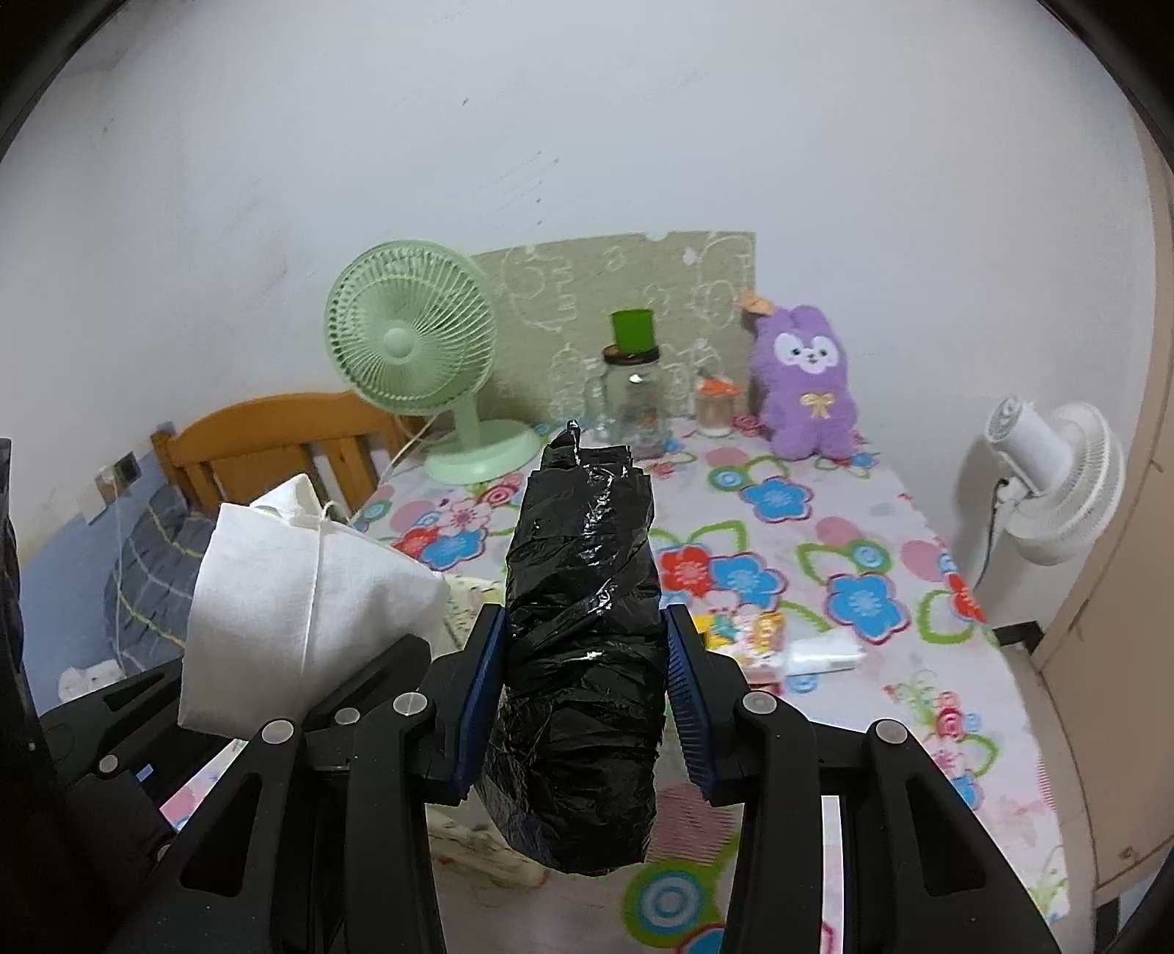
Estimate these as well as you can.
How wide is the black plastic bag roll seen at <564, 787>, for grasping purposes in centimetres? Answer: 3.6
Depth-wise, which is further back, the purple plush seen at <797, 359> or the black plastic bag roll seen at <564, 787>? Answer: purple plush
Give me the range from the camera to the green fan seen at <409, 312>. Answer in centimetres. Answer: 41.9
